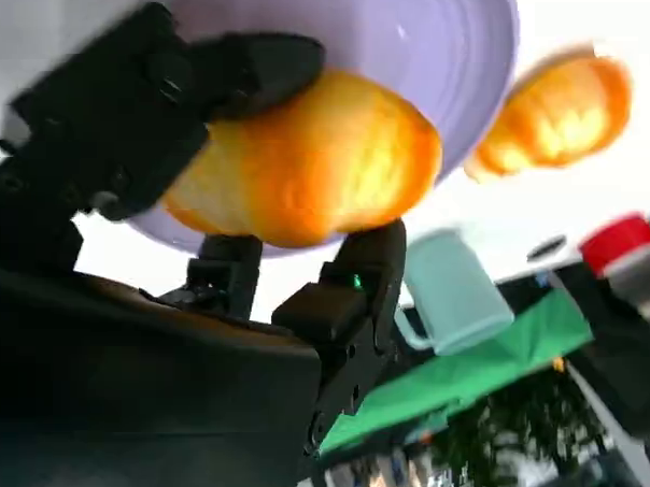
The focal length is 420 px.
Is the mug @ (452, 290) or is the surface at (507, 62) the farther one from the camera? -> mug @ (452, 290)
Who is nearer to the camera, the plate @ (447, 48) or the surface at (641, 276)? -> plate @ (447, 48)
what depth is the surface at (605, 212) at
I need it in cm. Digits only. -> 52.7
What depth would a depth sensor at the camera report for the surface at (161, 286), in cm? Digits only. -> 30.6
